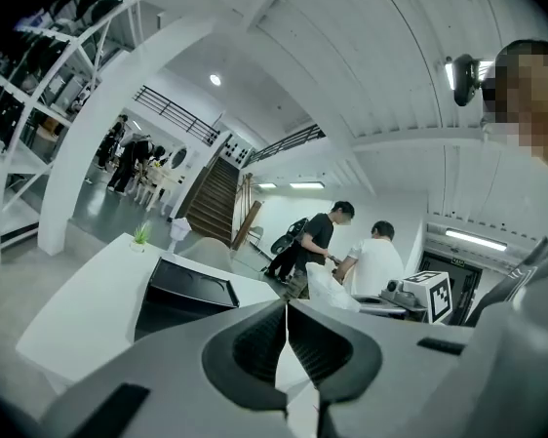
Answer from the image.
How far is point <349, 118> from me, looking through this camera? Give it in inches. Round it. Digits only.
62
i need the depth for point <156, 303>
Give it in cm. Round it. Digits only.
25
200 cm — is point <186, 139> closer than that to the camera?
No
